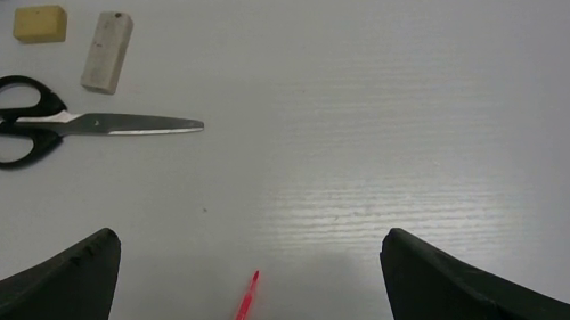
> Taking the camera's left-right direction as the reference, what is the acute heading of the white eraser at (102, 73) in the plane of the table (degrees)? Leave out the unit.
78
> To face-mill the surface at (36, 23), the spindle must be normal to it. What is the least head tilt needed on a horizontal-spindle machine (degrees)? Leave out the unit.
87
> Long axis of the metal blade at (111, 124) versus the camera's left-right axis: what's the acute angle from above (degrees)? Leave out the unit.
1
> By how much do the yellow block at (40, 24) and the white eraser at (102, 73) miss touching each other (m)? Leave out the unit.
0.027
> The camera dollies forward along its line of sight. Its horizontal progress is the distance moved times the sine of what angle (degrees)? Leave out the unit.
13
